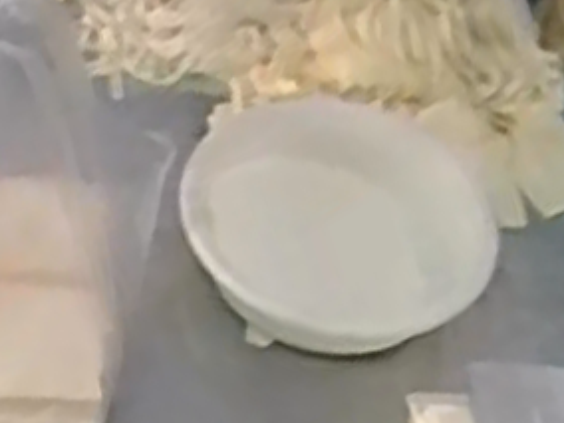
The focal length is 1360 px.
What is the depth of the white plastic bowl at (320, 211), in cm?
86.1
